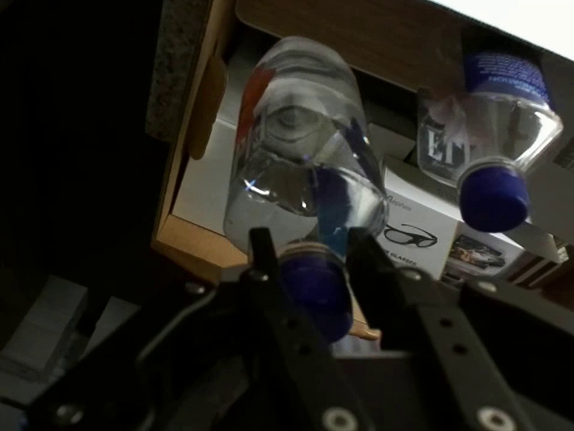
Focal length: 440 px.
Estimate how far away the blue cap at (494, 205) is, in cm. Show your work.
True size: about 3.3 cm
Endpoints: (494, 166), (494, 231)
Size in pixels = 231 - 166 = 65 px
Distance from the camera = focal length * true size / size in pixels = 440 * 3.3 / 65 = 22.3 cm
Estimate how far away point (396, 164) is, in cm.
41.4
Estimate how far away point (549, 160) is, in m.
0.35
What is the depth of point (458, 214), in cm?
39.0
